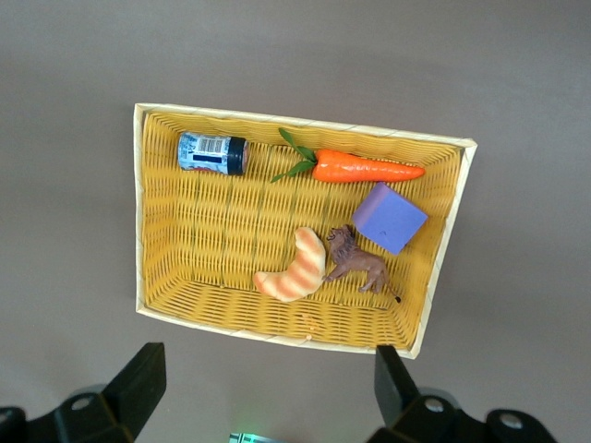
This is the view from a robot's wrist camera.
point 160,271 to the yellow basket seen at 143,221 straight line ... 88 millimetres
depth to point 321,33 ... 433 millimetres
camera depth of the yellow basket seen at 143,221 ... 446 millimetres
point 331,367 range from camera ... 566 millimetres
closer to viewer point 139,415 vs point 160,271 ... point 139,415
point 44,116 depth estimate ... 480 millimetres
